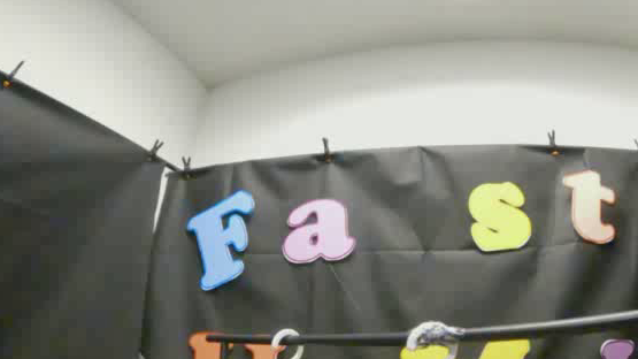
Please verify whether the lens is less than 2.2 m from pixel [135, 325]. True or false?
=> True
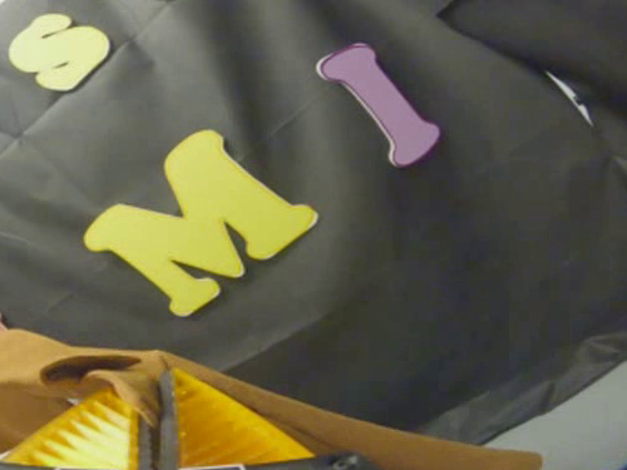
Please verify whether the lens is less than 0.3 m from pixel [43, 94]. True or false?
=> False
